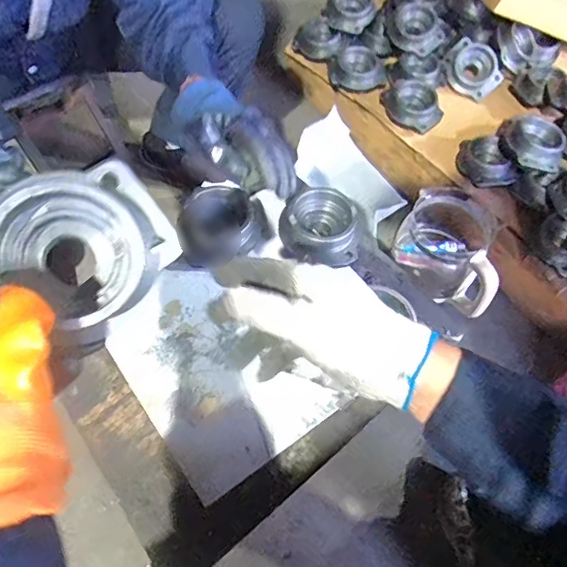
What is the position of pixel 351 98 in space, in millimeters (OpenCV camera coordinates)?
(146, -400, 1095)

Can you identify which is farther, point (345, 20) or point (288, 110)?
point (288, 110)

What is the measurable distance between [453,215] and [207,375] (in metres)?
0.579

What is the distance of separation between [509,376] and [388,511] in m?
0.549

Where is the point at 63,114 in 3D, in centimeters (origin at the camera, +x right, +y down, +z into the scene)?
(-47.5, -36.4, 109.2)

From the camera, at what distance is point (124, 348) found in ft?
1.885

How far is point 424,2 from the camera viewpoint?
1114 millimetres

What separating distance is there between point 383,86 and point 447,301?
488 mm

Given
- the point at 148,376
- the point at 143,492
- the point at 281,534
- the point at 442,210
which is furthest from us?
the point at 442,210

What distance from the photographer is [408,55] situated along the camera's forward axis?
1111mm

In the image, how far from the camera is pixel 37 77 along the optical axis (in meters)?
0.785

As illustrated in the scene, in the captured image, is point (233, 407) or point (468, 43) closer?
point (233, 407)

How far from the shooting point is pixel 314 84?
117.4cm

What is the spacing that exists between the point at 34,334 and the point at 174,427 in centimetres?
30.9

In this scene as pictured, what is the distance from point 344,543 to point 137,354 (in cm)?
42.6

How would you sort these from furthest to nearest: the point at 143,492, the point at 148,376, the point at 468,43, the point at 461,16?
1. the point at 461,16
2. the point at 468,43
3. the point at 148,376
4. the point at 143,492

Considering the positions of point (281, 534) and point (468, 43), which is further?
point (468, 43)

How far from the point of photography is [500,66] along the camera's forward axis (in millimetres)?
1071

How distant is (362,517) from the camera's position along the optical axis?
0.755 meters

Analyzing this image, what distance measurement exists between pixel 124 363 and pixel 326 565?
42.2 centimetres

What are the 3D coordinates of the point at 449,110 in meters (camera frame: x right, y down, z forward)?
(0.370, -0.384, 1.124)

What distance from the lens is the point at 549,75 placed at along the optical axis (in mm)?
1052

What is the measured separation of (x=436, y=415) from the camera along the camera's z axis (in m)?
0.300
